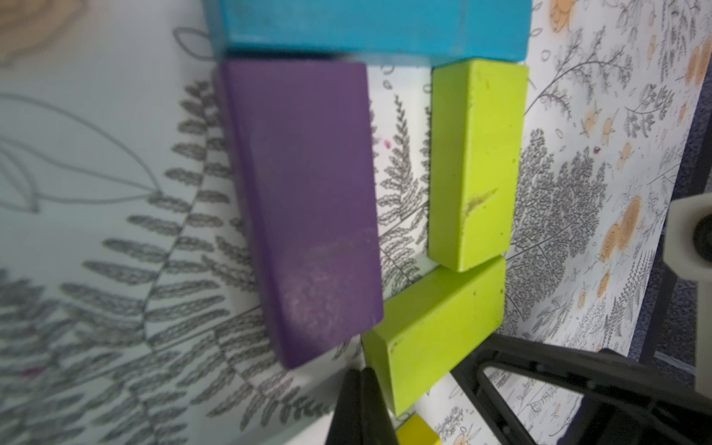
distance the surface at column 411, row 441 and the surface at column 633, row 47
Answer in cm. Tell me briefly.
Estimated: 23.8 centimetres.
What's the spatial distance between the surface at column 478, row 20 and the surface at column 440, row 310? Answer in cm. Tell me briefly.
7.8 centimetres
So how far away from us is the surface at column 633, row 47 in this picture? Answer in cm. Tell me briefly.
16.9 centimetres or so.
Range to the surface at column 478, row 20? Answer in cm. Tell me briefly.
Maybe 7.3 centimetres.
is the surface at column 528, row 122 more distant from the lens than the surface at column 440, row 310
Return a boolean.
True
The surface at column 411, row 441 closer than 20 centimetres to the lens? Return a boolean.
True
